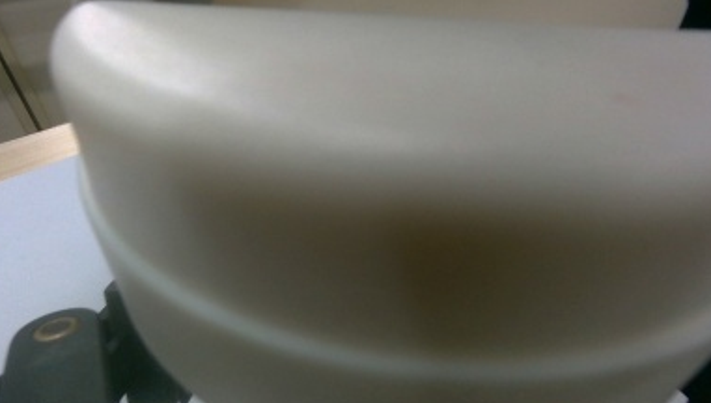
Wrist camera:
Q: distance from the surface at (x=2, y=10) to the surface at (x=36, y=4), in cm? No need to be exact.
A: 8 centimetres
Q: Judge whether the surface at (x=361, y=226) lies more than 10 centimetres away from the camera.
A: no
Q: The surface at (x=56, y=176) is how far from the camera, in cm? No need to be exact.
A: 22 centimetres
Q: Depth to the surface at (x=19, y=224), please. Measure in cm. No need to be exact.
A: 19 centimetres
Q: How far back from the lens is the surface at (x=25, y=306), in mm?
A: 149 millimetres
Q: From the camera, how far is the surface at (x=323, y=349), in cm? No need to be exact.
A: 5 centimetres
